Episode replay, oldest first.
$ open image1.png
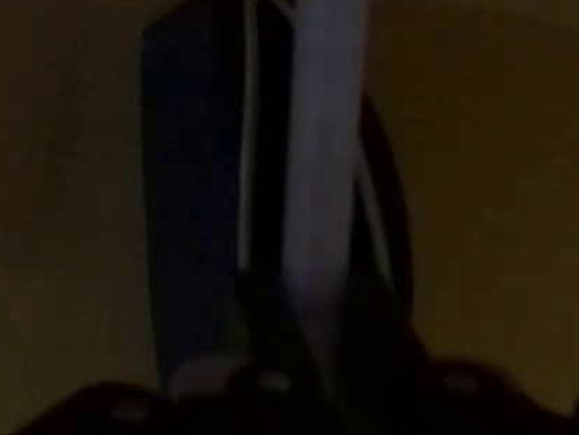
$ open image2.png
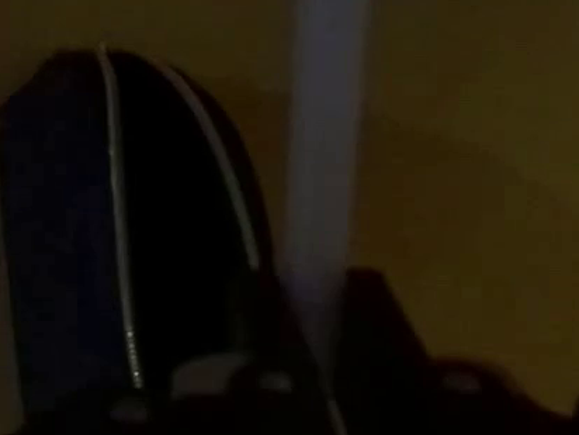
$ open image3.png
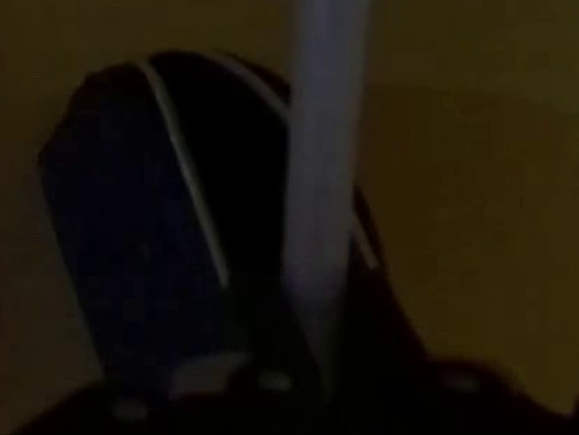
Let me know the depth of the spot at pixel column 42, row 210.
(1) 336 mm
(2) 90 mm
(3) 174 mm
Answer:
(1)
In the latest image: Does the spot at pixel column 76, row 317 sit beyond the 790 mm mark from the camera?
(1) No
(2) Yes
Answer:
(1)
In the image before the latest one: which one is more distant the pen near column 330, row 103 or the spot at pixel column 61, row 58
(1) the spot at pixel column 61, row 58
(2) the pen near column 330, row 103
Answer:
(1)
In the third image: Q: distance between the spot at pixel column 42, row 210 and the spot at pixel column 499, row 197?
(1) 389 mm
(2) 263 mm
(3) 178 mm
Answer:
(3)
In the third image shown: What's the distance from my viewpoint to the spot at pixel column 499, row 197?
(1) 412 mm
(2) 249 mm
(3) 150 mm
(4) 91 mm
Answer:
(1)
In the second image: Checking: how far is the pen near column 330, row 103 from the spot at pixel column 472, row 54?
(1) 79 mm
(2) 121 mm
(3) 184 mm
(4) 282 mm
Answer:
(4)
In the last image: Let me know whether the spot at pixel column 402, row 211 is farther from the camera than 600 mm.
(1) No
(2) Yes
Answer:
(1)
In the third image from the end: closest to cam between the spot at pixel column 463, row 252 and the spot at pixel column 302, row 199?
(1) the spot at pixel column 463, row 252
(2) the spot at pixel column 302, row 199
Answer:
(2)
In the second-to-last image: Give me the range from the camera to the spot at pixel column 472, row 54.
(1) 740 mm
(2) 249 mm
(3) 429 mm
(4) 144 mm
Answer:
(3)
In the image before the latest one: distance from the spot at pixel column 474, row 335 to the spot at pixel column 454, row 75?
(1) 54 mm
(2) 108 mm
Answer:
(2)
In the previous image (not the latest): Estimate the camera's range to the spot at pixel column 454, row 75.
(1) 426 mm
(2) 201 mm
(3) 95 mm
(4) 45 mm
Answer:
(1)
